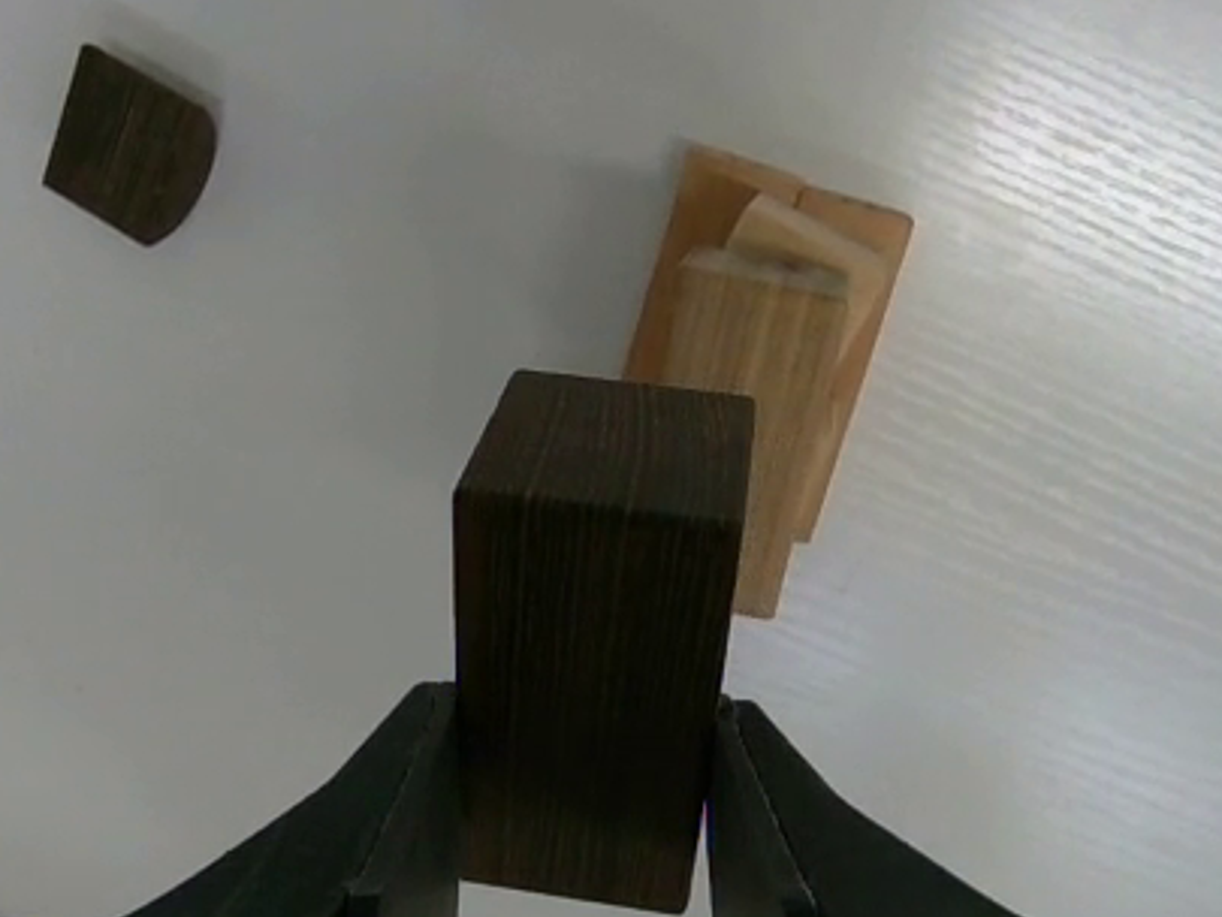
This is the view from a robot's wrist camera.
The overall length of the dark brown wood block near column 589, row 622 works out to 6 centimeters.
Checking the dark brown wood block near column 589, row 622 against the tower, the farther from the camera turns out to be the tower.
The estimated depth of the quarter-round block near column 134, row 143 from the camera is 26 centimeters.
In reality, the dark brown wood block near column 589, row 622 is 3 centimeters wide.
